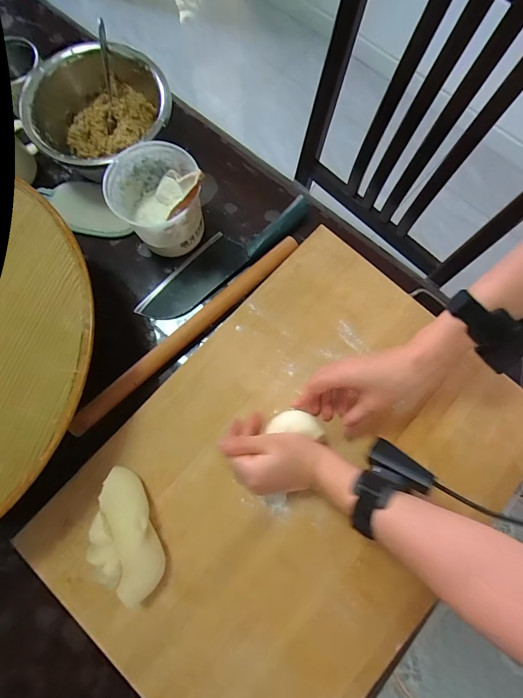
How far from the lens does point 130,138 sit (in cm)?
51.0

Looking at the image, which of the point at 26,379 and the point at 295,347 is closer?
the point at 26,379

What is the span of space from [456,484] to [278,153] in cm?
171.5

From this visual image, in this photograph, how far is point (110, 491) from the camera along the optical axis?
0.395 meters

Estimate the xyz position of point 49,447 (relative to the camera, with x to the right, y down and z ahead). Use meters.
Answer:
(-0.201, 0.093, 0.332)

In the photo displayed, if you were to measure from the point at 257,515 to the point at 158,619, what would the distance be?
15.4 centimetres

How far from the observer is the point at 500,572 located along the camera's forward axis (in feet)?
0.847

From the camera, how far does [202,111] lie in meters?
1.704

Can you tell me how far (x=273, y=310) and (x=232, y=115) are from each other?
1.569 metres

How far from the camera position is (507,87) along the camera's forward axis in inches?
18.96

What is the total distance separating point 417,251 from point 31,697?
94.0 cm

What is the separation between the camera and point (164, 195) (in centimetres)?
47.8

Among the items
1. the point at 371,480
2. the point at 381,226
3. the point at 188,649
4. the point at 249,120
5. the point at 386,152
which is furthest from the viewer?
the point at 249,120

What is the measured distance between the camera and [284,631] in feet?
1.287

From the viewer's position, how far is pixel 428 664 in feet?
2.248

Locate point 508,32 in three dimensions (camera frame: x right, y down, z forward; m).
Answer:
(0.311, -0.400, 0.441)

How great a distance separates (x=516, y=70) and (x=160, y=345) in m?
0.593

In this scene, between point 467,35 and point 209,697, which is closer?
point 209,697

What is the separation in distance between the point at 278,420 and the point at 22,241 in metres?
0.351

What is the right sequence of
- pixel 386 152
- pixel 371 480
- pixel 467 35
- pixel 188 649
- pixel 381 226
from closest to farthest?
pixel 371 480
pixel 188 649
pixel 467 35
pixel 386 152
pixel 381 226

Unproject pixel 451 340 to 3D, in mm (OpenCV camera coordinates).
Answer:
(180, -8, 332)

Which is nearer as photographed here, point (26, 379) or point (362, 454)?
point (26, 379)

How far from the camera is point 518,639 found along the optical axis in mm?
236
